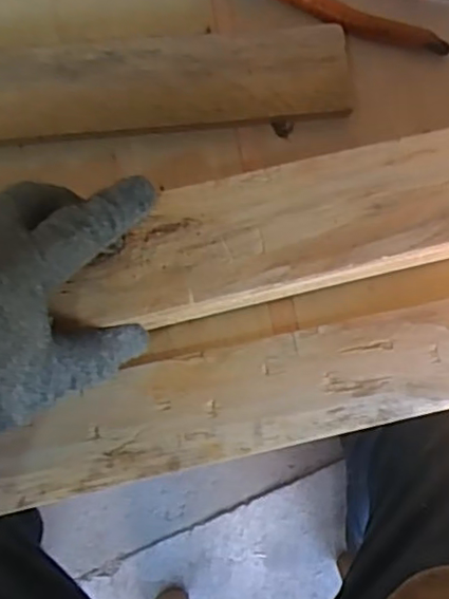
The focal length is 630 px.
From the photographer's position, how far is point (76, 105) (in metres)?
0.386

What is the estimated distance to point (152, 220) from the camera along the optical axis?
12.82 inches

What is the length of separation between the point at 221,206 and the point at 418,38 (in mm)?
192

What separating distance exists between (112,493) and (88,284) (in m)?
0.708

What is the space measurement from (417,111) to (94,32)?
21.5cm

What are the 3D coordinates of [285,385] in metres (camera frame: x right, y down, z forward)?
(0.034, 0.048, 0.357)

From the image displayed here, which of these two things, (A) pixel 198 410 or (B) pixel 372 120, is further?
(B) pixel 372 120

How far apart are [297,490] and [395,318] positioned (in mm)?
645

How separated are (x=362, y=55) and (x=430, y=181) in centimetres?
11.7

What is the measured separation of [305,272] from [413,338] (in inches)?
3.37

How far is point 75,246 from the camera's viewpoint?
290mm

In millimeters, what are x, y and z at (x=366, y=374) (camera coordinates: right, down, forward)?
(80, 42, 360)

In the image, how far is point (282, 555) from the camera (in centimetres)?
94.3

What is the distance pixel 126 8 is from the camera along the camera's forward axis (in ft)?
1.347

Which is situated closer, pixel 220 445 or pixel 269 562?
pixel 220 445

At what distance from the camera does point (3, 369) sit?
27.1 centimetres

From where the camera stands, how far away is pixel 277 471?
0.956 meters

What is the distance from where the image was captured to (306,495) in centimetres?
94.9

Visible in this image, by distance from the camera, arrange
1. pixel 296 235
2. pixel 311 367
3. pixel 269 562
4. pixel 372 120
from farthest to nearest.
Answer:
pixel 269 562 → pixel 372 120 → pixel 311 367 → pixel 296 235

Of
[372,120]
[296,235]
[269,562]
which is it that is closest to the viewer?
[296,235]

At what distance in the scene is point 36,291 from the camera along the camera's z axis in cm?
27.9

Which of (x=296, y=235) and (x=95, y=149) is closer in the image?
(x=296, y=235)

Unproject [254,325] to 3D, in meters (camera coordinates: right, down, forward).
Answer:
(0.018, 0.016, 0.378)
